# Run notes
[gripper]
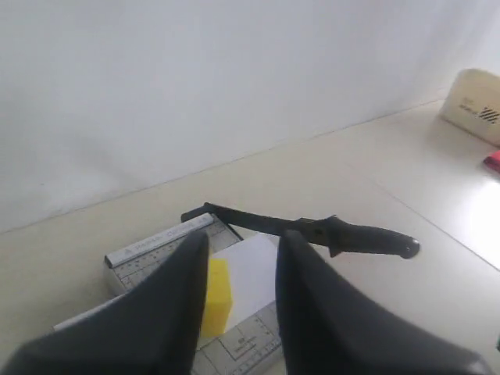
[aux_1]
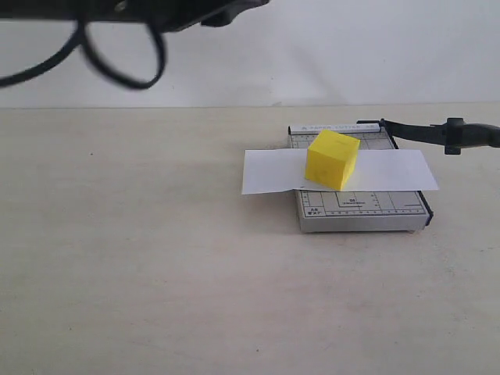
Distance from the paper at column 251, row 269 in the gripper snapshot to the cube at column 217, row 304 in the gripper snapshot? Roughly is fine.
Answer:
Approx. 13 cm.
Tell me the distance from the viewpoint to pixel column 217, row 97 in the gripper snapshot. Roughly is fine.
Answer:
Approx. 64 cm.
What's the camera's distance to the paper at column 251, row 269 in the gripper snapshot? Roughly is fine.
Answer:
Approx. 53 cm.
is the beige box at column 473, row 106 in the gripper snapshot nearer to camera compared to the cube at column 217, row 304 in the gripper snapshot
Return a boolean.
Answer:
False
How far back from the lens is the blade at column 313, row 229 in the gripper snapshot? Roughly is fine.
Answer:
Approx. 46 cm.
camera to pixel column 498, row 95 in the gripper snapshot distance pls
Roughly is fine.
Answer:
Approx. 107 cm.
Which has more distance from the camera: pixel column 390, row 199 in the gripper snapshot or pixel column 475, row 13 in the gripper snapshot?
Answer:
Pixel column 475, row 13 in the gripper snapshot.
